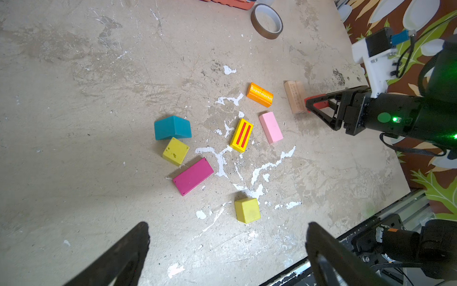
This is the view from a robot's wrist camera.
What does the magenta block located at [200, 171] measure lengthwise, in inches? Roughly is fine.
2 inches.

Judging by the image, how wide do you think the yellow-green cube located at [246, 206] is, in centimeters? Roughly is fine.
4 centimeters.

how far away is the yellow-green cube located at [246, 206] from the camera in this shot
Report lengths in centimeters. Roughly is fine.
26 centimeters.

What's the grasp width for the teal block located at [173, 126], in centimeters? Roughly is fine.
3 centimeters.

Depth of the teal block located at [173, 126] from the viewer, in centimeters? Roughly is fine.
25 centimeters.

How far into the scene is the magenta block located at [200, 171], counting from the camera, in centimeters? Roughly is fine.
26 centimeters.

